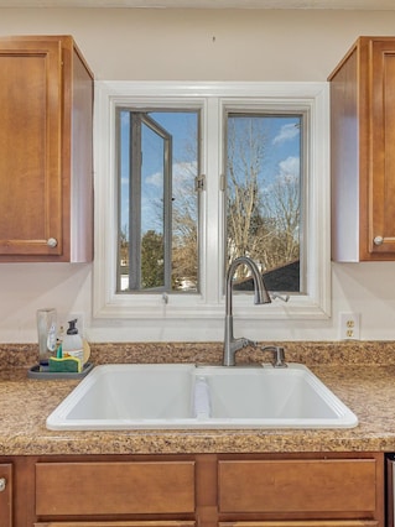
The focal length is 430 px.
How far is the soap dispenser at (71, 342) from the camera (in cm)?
162.7
